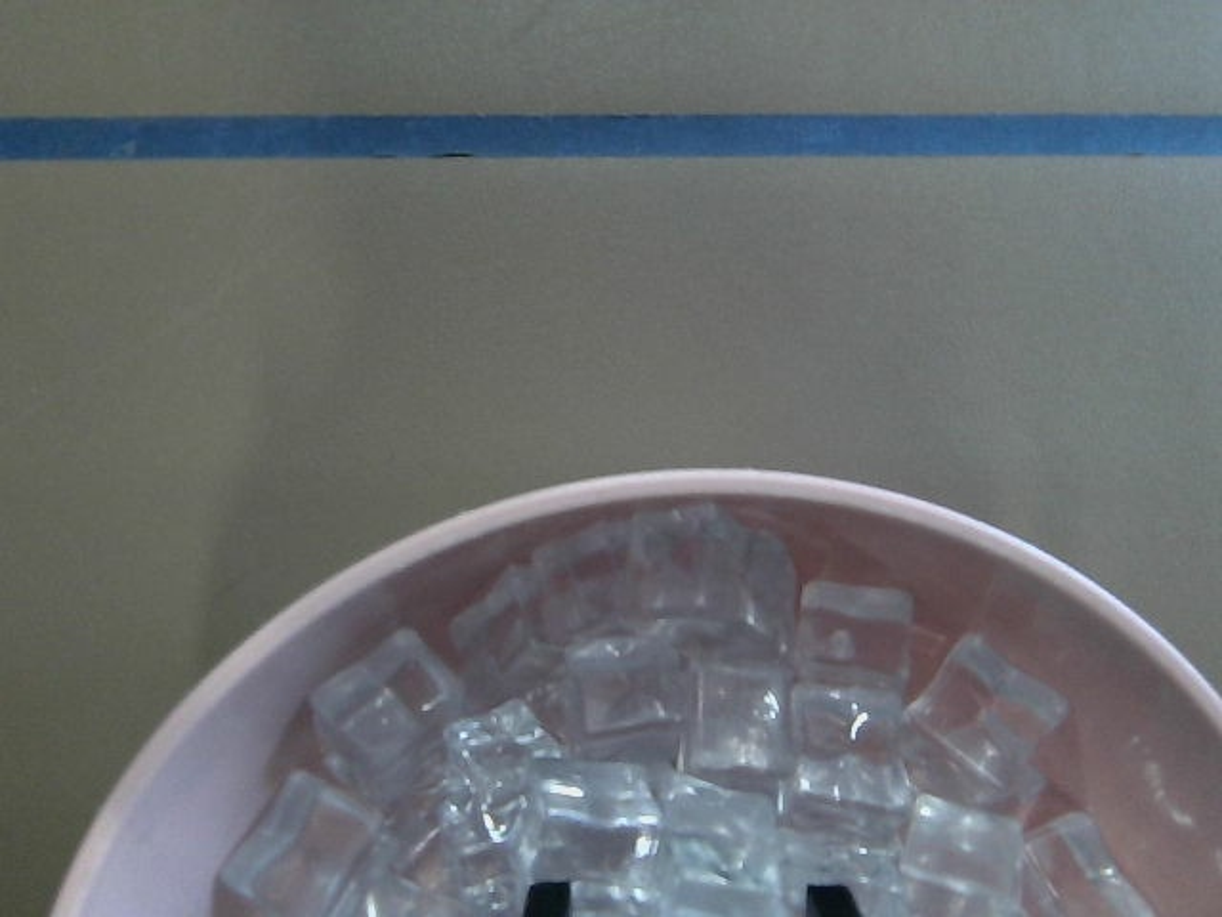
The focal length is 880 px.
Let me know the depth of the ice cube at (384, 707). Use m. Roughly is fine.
0.18

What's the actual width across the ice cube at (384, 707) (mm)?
31

